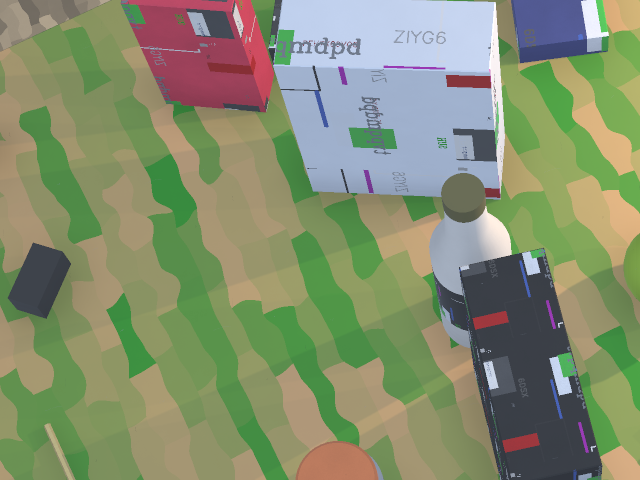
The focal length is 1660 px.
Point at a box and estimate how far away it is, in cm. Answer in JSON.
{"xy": [393, 93], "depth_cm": 123.0}
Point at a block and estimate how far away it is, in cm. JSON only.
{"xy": [39, 280], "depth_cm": 137.8}
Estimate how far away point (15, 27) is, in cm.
251.0
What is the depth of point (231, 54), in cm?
135.6
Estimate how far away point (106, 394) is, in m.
1.357
